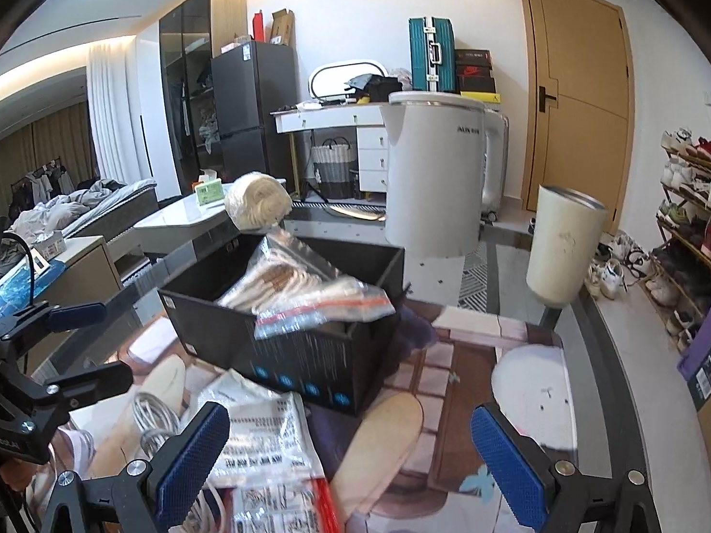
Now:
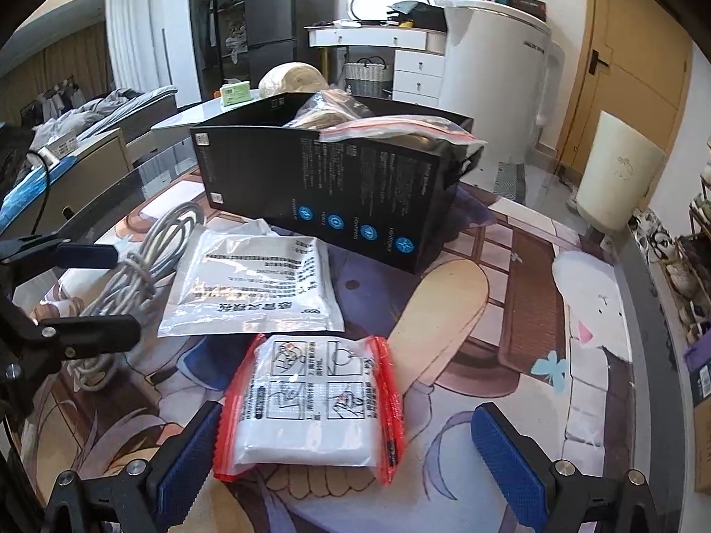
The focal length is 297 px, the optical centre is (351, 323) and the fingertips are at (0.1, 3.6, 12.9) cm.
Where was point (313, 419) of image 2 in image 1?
out of view
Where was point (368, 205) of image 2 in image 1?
[306, 371]
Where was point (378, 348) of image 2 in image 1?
[319, 486]
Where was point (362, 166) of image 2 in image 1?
[294, 343]
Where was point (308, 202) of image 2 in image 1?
[261, 365]
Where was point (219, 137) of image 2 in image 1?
[181, 304]
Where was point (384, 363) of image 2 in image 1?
[324, 497]
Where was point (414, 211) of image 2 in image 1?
[342, 376]
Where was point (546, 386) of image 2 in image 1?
[473, 499]
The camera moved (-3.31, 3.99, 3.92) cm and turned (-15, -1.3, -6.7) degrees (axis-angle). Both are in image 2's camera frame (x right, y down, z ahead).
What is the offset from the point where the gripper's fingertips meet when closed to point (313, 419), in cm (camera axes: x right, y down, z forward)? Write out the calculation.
Match in image 1: out of view, so can't triangulate
Depth by eye ≈ 9.3 cm
Right of the camera = (x - centre x) × depth / focal length = (313 - 351) × 9.3 / 297 = -1.2 cm
Down from the camera = (y - centre y) × depth / focal length = (419 - 323) × 9.3 / 297 = 3.0 cm
Offset = (right, down, depth) - fingertips = (-1.2, 3.0, 9.3) - (0.1, 3.6, 12.9) = (-1.3, -0.6, -3.6) cm
Between the fingers? maybe
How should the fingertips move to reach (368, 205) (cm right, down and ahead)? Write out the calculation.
Match in image 1: (306, 371)
Lens distortion: too large to triangulate
Depth by eye ≈ 14.4 cm
Right of the camera ≈ 0.9 cm
Down from the camera ≈ -6.1 cm
Offset = (right, down, depth) - fingertips = (0.9, -6.1, 14.4) - (0.1, 3.6, 12.9) = (0.8, -9.7, 1.5) cm
Between the fingers? no
